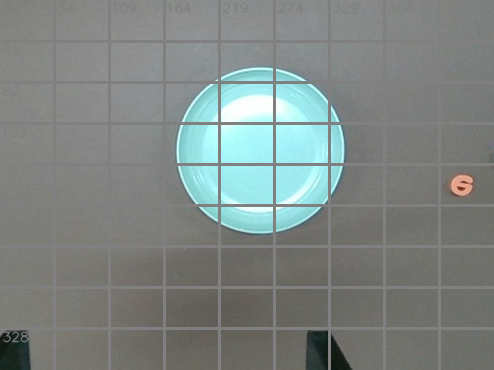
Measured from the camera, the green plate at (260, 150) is 570mm away.
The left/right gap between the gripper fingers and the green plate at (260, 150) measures 85mm to the right.
